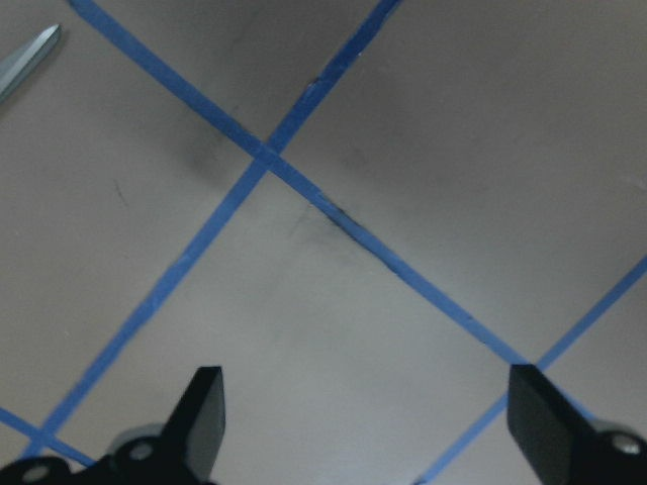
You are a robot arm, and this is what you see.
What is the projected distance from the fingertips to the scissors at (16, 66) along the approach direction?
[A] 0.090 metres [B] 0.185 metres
A
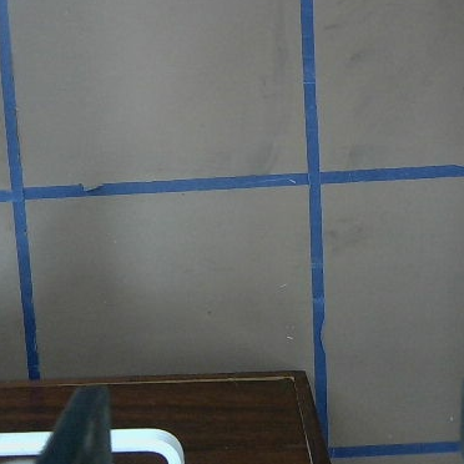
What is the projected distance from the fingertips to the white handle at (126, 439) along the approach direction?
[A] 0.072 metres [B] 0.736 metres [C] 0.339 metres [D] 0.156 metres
D
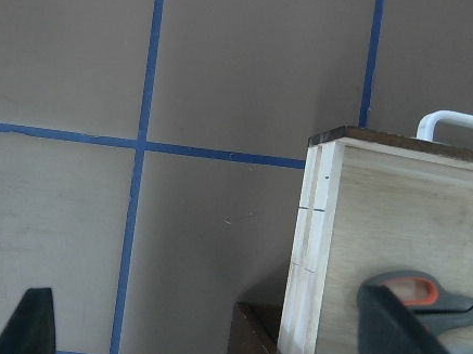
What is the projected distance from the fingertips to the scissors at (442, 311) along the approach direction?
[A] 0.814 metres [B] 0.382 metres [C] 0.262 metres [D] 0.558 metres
C
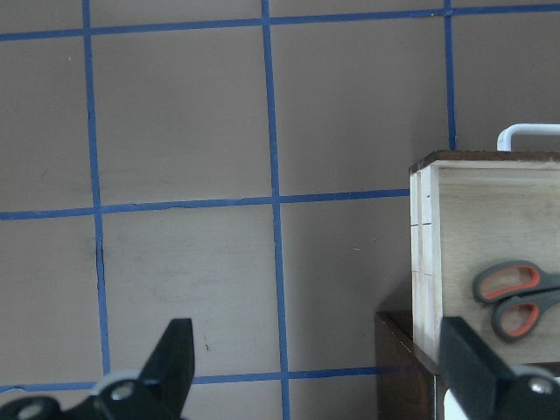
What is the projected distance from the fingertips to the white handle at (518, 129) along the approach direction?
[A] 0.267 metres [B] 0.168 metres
A
